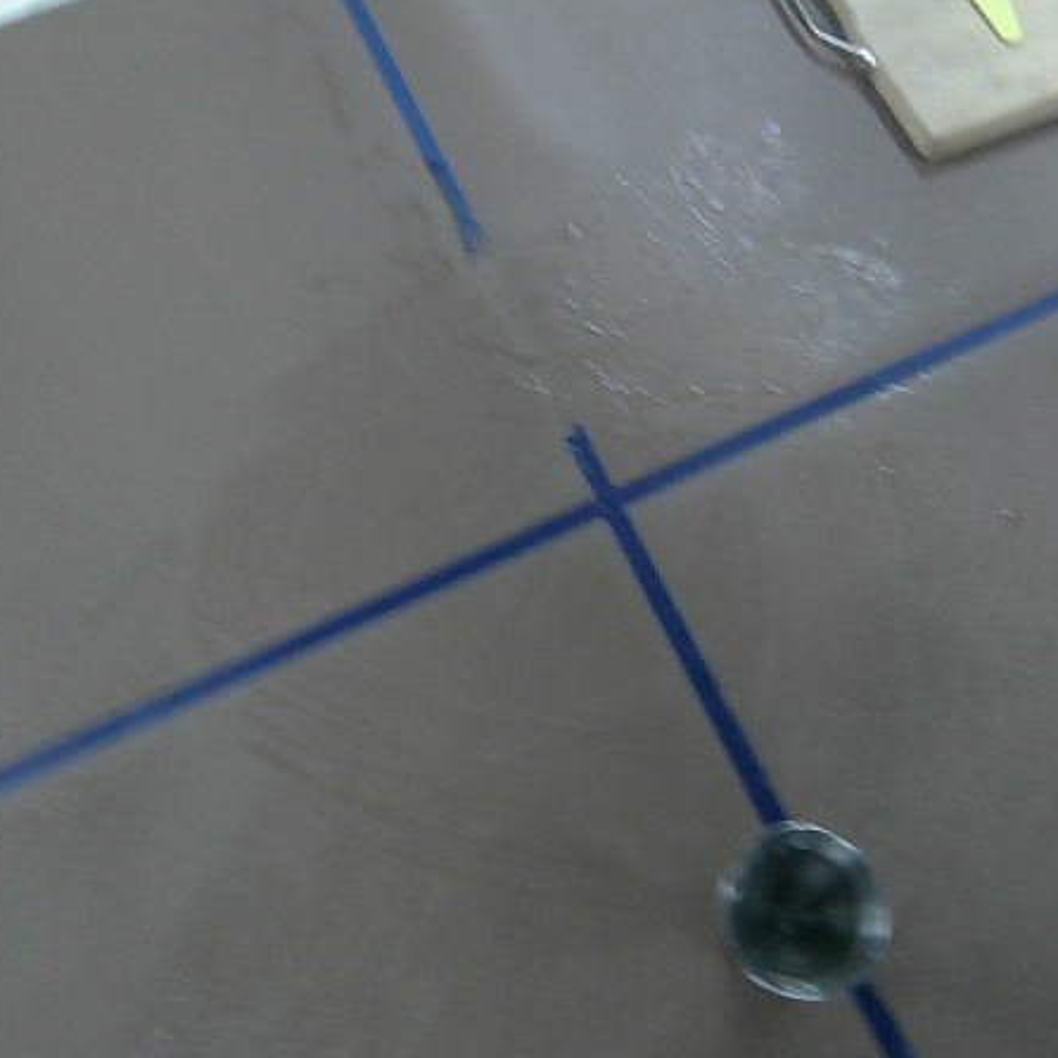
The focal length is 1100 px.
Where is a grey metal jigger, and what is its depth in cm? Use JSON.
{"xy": [805, 921], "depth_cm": 34.1}
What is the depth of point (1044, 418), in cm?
51.3
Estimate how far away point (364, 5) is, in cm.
60.8
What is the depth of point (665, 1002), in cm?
41.5
